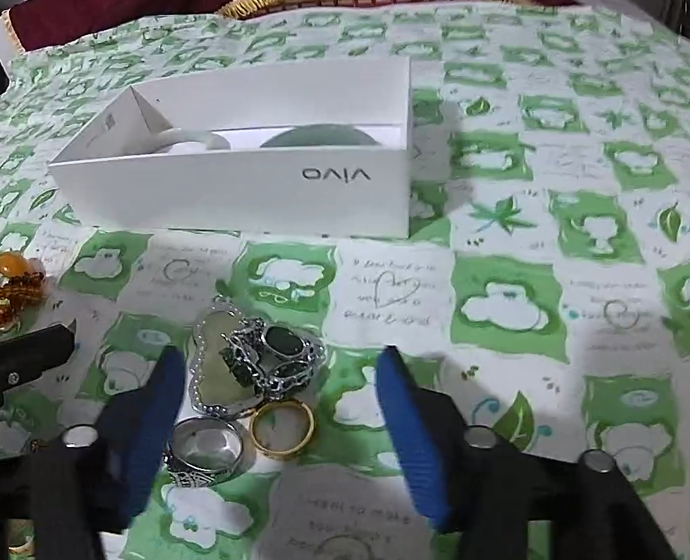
Comparing the spot at (618, 191) with the spot at (502, 79), the object at greater depth is the spot at (502, 79).
Between the spot at (85, 219) and the spot at (112, 436), the one more in the foreground is the spot at (112, 436).
The spot at (510, 301) sits 15 centimeters from the camera.
In camera coordinates, the spot at (556, 275) has a depth of 16 centimeters.
In camera coordinates, the spot at (297, 151) has a depth of 15 centimeters.
